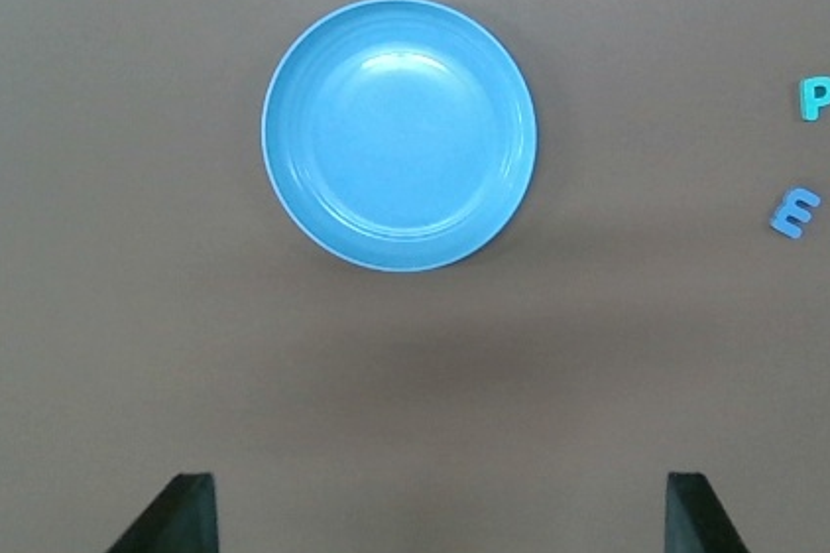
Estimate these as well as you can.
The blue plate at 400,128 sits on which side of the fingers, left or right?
Left, no doubt.
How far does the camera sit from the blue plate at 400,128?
Close to 56.7 cm.
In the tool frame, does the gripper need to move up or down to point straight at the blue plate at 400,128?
Shift up.
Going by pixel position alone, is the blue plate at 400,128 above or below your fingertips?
The blue plate at 400,128 appears above the fingertips in the photo.
